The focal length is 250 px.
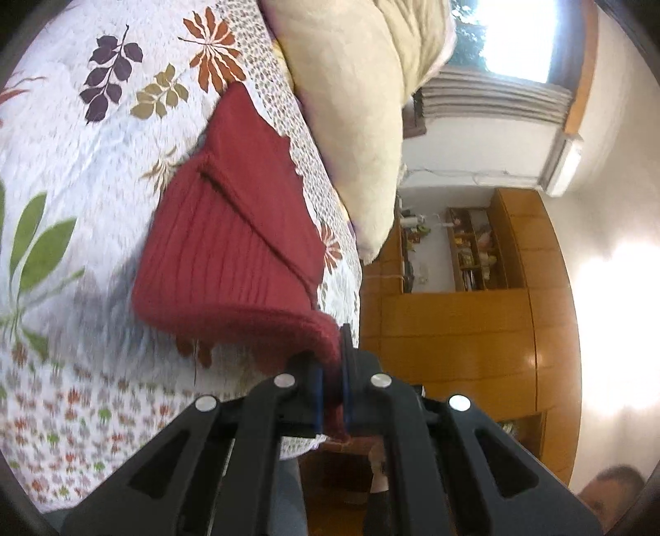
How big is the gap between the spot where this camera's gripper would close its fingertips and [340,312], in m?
0.675

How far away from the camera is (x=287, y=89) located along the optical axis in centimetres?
47.8

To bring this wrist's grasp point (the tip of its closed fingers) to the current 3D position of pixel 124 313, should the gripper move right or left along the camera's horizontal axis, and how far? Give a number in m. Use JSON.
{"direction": "left", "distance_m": 0.155}

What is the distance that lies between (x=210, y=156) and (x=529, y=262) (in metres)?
2.651

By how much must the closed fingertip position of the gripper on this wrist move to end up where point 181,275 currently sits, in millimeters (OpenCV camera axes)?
(-138, -32, 73)

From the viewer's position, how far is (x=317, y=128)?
66.7 cm

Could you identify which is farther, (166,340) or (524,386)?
(524,386)

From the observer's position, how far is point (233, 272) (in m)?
0.294

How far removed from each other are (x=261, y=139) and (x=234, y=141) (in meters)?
0.100

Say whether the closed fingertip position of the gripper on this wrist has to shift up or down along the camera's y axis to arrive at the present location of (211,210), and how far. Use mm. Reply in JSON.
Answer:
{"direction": "up", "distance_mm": 103}

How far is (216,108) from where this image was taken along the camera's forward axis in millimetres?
251

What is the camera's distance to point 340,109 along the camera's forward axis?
1.923 feet

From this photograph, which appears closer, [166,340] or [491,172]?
[166,340]

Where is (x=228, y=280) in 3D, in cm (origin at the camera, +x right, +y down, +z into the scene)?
(-12.2, 1.1, 28.3)

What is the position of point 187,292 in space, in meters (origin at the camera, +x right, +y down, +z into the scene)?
(-0.136, 0.019, 0.210)

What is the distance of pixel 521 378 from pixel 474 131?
220.4cm

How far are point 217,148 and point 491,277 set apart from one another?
288.2 centimetres

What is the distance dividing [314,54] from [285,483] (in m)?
0.947

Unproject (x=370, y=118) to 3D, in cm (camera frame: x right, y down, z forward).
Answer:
(11.0, -44.2, 62.9)

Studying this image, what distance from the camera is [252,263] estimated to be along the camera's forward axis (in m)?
0.342

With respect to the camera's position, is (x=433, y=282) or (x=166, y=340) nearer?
(x=166, y=340)

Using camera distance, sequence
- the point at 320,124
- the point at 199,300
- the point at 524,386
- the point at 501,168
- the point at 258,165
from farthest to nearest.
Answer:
the point at 501,168 → the point at 524,386 → the point at 320,124 → the point at 258,165 → the point at 199,300

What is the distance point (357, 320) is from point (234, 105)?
944 mm

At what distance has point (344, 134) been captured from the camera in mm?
671

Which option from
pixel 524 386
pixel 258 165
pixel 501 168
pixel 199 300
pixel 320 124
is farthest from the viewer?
pixel 501 168

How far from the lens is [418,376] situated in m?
1.799

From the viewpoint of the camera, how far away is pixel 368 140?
2.291 ft
